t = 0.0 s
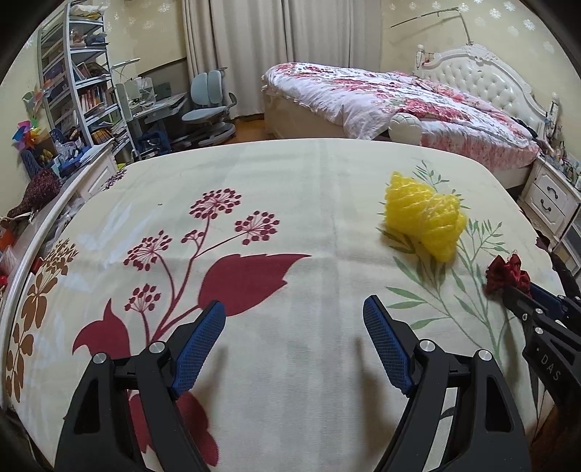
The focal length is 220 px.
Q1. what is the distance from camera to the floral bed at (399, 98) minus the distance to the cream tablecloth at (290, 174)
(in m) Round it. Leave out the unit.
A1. 0.31

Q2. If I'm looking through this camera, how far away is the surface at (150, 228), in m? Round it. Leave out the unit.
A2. 0.21

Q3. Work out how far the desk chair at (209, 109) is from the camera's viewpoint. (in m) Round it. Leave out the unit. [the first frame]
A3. 1.86

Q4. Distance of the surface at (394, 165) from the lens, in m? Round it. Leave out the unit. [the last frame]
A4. 0.27

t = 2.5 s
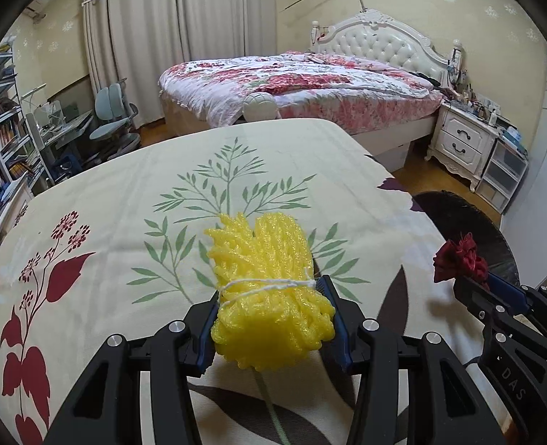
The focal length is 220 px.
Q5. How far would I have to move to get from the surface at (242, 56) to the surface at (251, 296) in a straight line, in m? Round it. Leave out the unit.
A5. 3.26

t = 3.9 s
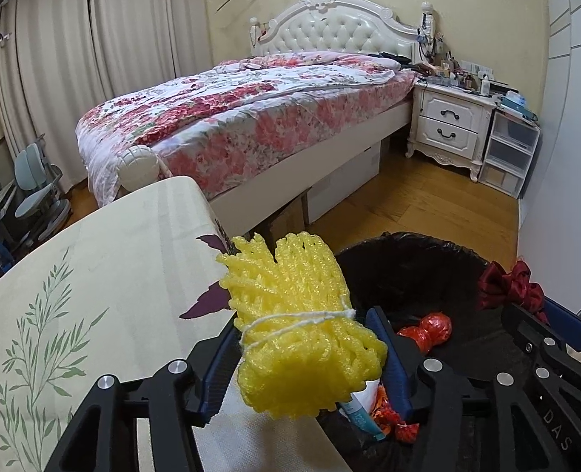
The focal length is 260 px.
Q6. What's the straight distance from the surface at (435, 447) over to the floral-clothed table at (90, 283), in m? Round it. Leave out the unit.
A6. 0.26

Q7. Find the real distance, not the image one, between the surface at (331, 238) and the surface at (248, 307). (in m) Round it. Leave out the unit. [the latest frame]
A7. 1.06

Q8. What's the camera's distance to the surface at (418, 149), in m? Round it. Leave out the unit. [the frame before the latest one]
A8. 1.64

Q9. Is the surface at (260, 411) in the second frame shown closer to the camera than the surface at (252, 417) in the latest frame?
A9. yes

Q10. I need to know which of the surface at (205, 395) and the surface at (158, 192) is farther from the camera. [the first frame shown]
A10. surface at (158, 192)

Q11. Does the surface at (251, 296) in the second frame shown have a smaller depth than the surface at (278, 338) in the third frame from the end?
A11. yes

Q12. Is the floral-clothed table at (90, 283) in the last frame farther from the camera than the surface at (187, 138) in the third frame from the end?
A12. no

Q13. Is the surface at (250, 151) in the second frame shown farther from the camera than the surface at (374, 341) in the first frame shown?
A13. yes

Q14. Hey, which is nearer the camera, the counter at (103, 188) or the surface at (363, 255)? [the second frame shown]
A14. surface at (363, 255)

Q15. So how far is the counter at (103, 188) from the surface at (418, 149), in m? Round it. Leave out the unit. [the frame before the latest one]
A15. 2.20

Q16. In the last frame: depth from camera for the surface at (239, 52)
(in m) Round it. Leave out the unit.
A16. 2.55

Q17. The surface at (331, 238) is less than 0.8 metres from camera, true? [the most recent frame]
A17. no

